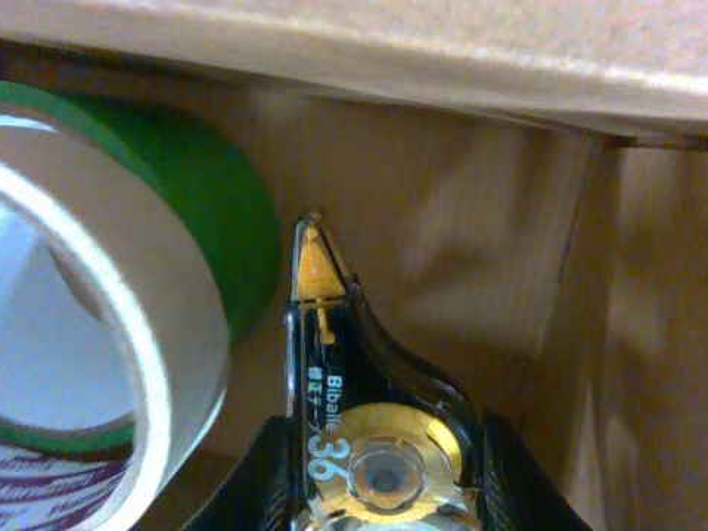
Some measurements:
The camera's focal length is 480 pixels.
In this image, the depth of the surface at (81,165) is roughly 0.096m.
In this image, the depth of the surface at (78,310) is roughly 0.164m.
In this image, the depth of the surface at (309,438) is roughly 0.083m.
In this image, the depth of the surface at (59,506) is roughly 0.118m.
In this image, the depth of the surface at (503,285) is roughly 0.145m.
